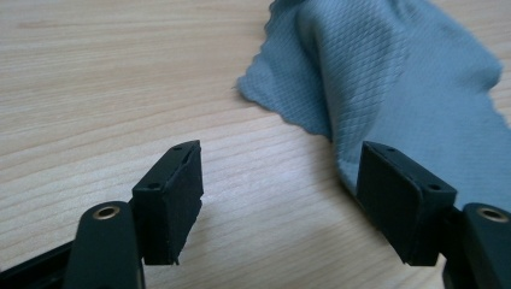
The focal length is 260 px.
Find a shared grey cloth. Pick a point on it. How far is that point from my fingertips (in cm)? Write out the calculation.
Where the fingertips would meet: pixel (277, 162), depth ≈ 11.4 cm
Shared grey cloth: pixel (369, 70), depth ≈ 11.6 cm
Forward = object depth − fingertip depth = 11.6 − 11.4 = 0.2 cm
Right of the fingertips ≈ 4.1 cm
Down from the fingertips ≈ -4.0 cm
Distance = √(forward² + right² + down²) = √(0.2² + 4.1² + (-4.0)²) = 5.7 cm
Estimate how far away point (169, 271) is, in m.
0.10
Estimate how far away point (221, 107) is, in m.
0.15
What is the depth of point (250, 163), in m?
0.13
